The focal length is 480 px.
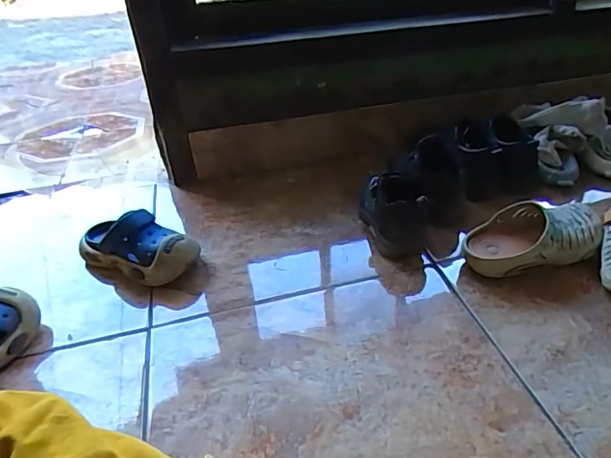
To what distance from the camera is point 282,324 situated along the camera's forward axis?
61.5cm

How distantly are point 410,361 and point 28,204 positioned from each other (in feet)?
2.767

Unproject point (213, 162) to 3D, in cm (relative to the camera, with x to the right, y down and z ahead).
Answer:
(-17.9, -13.0, 94.3)

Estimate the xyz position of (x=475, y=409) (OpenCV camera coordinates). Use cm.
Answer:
(17.9, 19.0, 49.0)

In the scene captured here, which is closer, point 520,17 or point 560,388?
point 560,388

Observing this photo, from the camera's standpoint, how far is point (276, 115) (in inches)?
35.78

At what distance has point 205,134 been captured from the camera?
2.949 feet

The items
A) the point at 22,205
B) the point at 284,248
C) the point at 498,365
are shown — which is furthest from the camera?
the point at 22,205

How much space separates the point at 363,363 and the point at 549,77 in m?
0.790

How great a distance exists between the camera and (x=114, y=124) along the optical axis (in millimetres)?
1364

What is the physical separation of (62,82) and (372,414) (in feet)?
6.171

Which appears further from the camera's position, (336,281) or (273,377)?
(336,281)

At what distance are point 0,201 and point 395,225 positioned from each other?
32.22 inches

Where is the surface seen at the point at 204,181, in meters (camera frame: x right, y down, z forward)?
(-0.191, -0.091, 0.924)

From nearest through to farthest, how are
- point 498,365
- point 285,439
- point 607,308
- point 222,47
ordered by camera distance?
point 285,439
point 498,365
point 607,308
point 222,47

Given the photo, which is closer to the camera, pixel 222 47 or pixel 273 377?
pixel 273 377

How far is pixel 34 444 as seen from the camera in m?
0.257

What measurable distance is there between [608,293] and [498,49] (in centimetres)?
55.2

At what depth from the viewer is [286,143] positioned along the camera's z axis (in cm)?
93.5

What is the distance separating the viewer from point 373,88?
906 millimetres

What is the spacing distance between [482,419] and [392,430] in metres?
0.094

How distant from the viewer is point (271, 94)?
35.00 inches

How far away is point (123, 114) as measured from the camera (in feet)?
4.662
